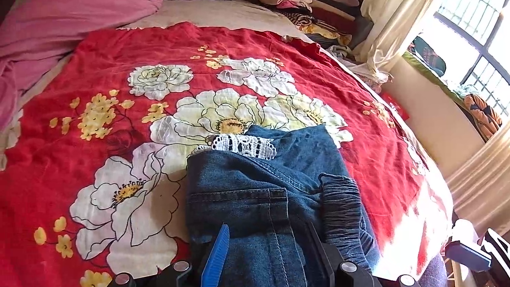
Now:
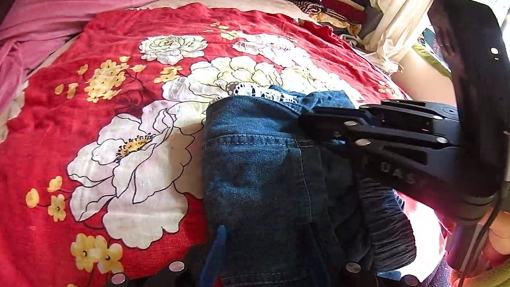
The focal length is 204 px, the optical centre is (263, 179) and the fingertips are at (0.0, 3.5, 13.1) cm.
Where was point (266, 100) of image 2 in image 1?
[240, 154]
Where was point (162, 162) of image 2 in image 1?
[153, 209]
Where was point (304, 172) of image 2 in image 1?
[273, 224]
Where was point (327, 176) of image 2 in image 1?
[294, 226]
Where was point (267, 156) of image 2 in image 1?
[239, 213]
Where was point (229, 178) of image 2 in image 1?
[209, 229]
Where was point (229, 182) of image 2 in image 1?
[210, 233]
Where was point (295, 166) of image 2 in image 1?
[265, 220]
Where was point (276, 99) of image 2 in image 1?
[253, 147]
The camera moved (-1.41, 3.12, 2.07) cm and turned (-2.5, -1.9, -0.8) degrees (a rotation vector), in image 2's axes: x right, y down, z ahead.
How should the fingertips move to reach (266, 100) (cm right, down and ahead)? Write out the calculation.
Same point in image 1: (240, 154)
Lens distortion: too large to triangulate
Depth ≈ 15.0 cm
Right of the camera ≈ 0.3 cm
Down from the camera ≈ -6.1 cm
From the fingertips = (right, down, depth) − fingertips = (0.3, -6.1, 15.0) − (0.0, 3.5, 13.1) = (0.3, -9.6, 1.9) cm
Is that point where the fingertips would close? no
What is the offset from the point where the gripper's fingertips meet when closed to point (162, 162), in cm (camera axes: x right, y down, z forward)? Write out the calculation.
Same point in image 1: (153, 209)
Lens distortion: too large to triangulate
Depth ≈ 14.4 cm
Right of the camera ≈ -7.8 cm
Down from the camera ≈ -1.3 cm
From the fingertips = (right, down, depth) − fingertips = (-7.8, -1.3, 14.4) − (0.0, 3.5, 13.1) = (-7.8, -4.8, 1.3) cm
Is that point where the fingertips would close? no
